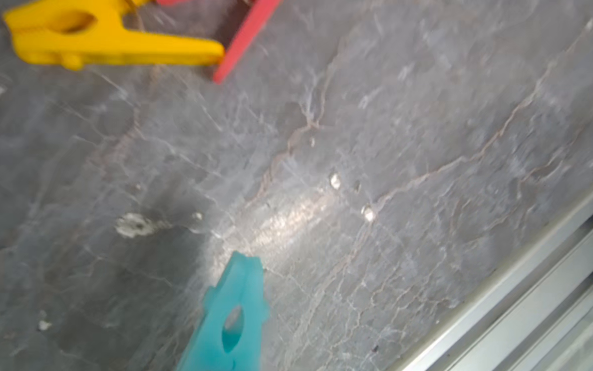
From the camera's viewpoint, the closer of the spot at pixel (x=173, y=353) and the spot at pixel (x=396, y=41) is the spot at pixel (x=173, y=353).
Seen from the camera, the spot at pixel (x=122, y=42) lies at a depth of 8 centimetres.
The spot at pixel (x=335, y=318) has a depth from the camera of 14 centimetres.
In this image, the depth of the spot at pixel (x=508, y=167) is roughly 18 centimetres.
A string stretched from the spot at pixel (x=464, y=91) to the spot at pixel (x=335, y=318) would measure 11 centimetres.
A string stretched from the spot at pixel (x=173, y=353) to the spot at pixel (x=396, y=41) would measure 14 centimetres.
The vector from the spot at pixel (x=508, y=167) to the spot at pixel (x=122, y=42) has a length of 17 centimetres.
